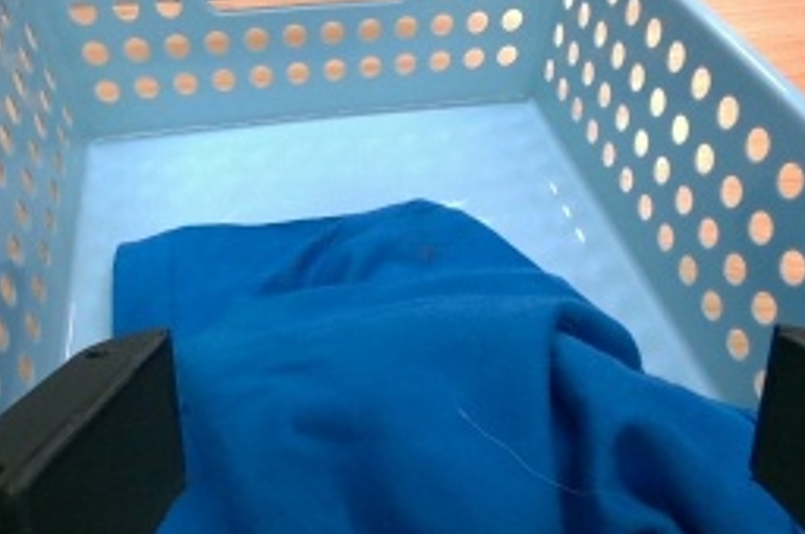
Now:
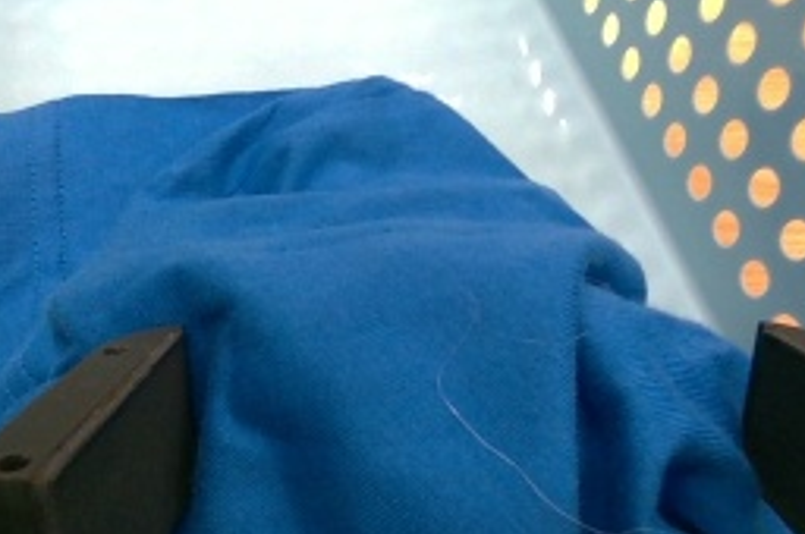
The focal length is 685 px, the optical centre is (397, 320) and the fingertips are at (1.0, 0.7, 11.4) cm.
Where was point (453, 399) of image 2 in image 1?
[464, 407]
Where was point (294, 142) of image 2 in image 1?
[354, 251]
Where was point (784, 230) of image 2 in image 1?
[754, 301]
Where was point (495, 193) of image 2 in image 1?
[509, 277]
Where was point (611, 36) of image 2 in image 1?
[609, 159]
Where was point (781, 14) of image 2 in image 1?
[728, 135]
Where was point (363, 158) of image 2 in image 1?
[409, 260]
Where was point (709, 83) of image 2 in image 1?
[685, 191]
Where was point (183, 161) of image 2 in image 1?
[270, 270]
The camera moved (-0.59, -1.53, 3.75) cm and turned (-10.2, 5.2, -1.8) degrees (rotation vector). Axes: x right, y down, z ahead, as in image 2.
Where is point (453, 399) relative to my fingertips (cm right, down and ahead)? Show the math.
Same point in image 1: (464, 407)
Lens distortion: small
Corrected for the turn = (464, 407) rotated by (10.2, -5.2, 1.8) degrees = (400, 285)
Disparity in y = 285 - 399 = -114 px
Pixels from centre = 285 - 320 = -35 px
Depth = (focal length * move down - pixels from centre * move ahead) / disparity = (685 * (-1.53) - (-35) * 3.75) / (-114) = (-1048.05 - (-131.25)) / (-114) = -916.8 / (-114) = 8.0 cm
Right of the camera = (x - centre x) * depth / focal length = (453 - 397) * 8.0 / 685 = 0.7 cm
Down from the camera = (y - centre y) * depth / focal length = (399 - 320) * 8.0 / 685 = 0.9 cm
Offset = (right, down, depth) - fingertips = (0.7, 0.9, 8.0) - (1.0, 0.7, 11.4) = (-0.3, 0.2, -3.4) cm
Would closing now pinch that exact spot? maybe
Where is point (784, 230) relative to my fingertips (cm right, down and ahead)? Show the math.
Same point in image 1: (754, 301)
Lens distortion: small
Corrected for the turn = (754, 301) rotated by (10.2, -5.2, 1.8) degrees = (686, 191)
Disparity in x = 686 - 784 = -98 px
Pixels from centre = 686 - 397 = 289 px
Depth = (focal length * move right - pixels from centre * move ahead) / disparity = (685 * (-0.59) - 289 * 3.75) / (-98) = (-404.15 - 1083.75) / (-98) = -1487.9 / (-98) = 15.2 cm
Right of the camera = (x - centre x) * depth / focal length = (784 - 397) * 15.2 / 685 = 8.6 cm
Down from the camera = (y - centre y) * depth / focal length = (230 - 320) * 15.2 / 685 = -2.0 cm
Offset = (right, down, depth) - fingertips = (8.6, -2.0, 15.2) - (1.0, 0.7, 11.4) = (7.6, -2.7, 3.8) cm
Would closing now pinch that exact spot? no
